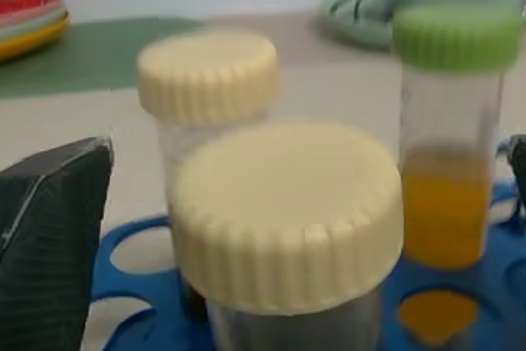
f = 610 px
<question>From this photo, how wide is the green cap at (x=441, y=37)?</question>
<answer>~0.033 metres</answer>
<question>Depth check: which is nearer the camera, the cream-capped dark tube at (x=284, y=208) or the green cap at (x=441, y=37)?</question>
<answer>the cream-capped dark tube</answer>
